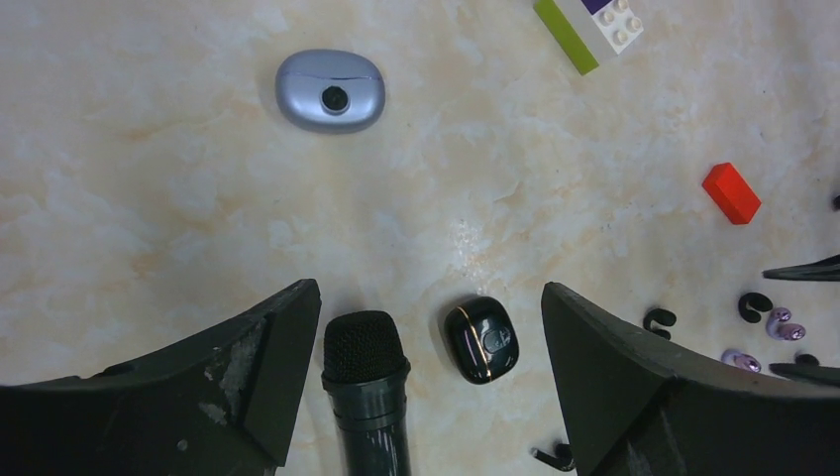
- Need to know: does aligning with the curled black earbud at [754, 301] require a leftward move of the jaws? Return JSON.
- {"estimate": false}
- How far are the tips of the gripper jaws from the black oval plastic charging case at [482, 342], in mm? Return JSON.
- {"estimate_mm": 133}
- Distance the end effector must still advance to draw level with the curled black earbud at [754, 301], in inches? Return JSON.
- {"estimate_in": 4.5}
